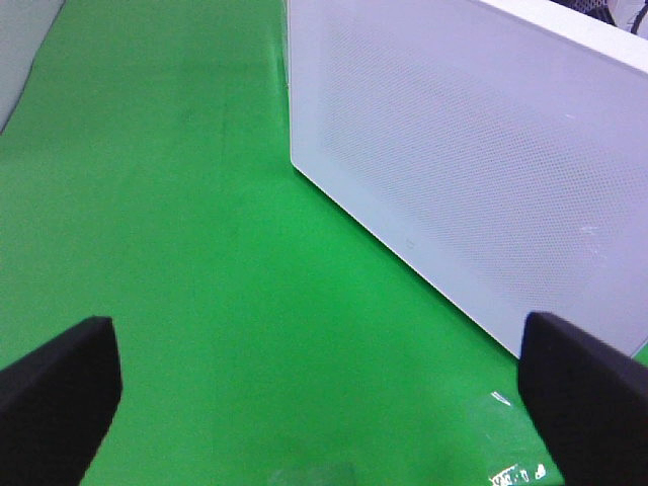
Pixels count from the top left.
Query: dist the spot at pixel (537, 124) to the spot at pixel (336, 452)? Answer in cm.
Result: 25.3 centimetres
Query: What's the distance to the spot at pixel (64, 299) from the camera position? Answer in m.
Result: About 0.436 metres from the camera.
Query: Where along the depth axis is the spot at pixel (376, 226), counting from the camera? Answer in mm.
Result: 467 millimetres or so.
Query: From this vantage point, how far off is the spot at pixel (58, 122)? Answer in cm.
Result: 60.7 centimetres from the camera.
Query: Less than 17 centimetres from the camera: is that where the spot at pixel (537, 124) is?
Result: Nope.
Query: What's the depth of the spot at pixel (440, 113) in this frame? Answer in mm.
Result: 329 millimetres from the camera.
